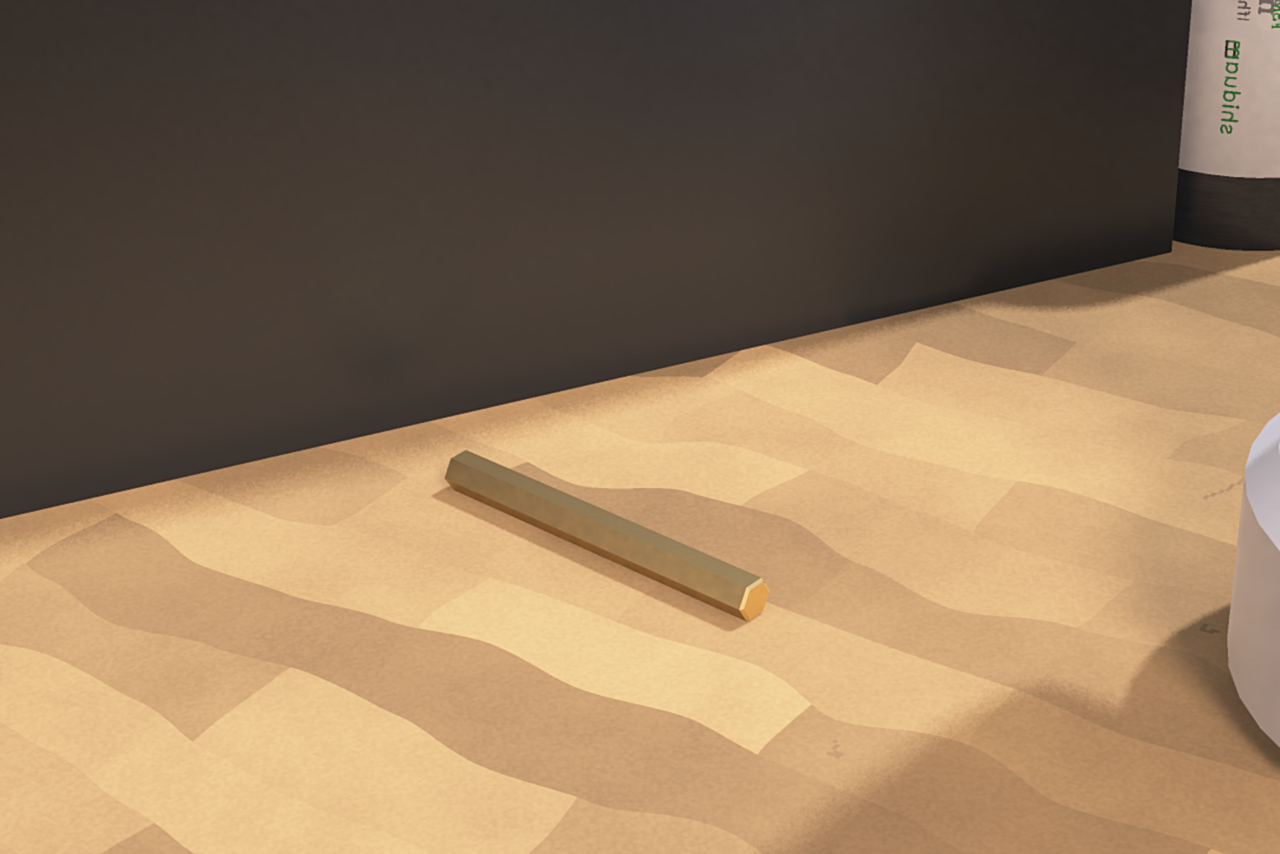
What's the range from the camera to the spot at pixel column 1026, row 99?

The estimated depth of the spot at pixel column 1026, row 99 from the camera is 41.4 cm.

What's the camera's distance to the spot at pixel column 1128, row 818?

The spot at pixel column 1128, row 818 is at a depth of 29.6 cm.

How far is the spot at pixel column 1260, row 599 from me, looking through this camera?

The camera is separated from the spot at pixel column 1260, row 599 by 30.0 cm.

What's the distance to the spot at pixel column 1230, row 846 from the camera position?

The image puts the spot at pixel column 1230, row 846 at a depth of 29.0 cm.

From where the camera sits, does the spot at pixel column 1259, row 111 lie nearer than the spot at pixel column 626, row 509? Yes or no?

No

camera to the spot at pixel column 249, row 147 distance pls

Judging by eye, the spot at pixel column 249, row 147 is 36.0 cm from the camera.

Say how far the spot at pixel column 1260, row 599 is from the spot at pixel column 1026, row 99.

distance from the spot at pixel column 1260, row 599 to the spot at pixel column 1026, row 99 is roughly 14.0 cm

